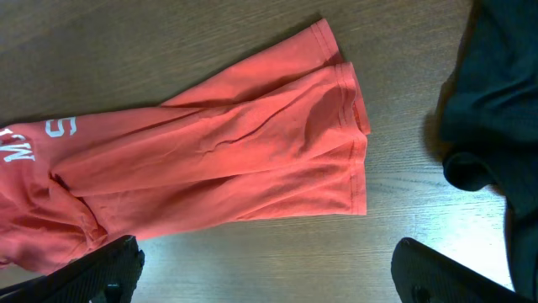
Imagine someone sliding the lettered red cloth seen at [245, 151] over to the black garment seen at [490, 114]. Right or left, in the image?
right

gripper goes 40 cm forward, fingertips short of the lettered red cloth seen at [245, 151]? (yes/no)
no

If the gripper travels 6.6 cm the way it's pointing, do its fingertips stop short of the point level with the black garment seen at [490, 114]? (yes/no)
yes

